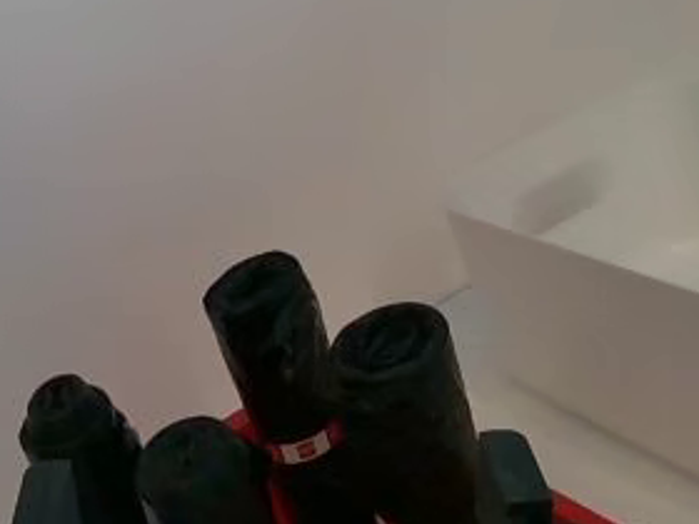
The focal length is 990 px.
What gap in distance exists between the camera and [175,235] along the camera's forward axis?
54.4cm

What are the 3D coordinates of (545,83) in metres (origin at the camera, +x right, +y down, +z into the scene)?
(0.130, -0.120, 0.668)

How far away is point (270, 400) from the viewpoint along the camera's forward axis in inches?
15.78

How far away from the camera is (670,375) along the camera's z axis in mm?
448

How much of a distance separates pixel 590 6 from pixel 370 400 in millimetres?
438

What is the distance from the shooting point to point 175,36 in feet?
1.678

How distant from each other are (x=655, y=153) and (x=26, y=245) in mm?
380

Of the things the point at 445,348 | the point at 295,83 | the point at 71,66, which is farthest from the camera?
the point at 295,83

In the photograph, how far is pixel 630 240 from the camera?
2.068 ft

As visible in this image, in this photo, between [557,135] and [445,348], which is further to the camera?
[557,135]

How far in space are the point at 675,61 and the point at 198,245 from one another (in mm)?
392

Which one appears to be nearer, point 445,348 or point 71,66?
point 445,348

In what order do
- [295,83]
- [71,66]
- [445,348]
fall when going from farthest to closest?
[295,83] > [71,66] > [445,348]

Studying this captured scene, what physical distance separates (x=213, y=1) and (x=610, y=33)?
0.306 metres

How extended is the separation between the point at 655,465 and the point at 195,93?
0.295 meters

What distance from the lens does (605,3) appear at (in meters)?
0.680

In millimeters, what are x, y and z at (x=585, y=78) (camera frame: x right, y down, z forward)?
(161, -127, 687)

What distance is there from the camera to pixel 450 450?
340 mm

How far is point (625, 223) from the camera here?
2.053ft

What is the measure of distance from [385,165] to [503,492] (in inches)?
17.76

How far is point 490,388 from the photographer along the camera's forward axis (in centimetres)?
57.6

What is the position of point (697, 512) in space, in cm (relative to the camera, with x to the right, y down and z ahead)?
(15.1, 10.8, 46.3)
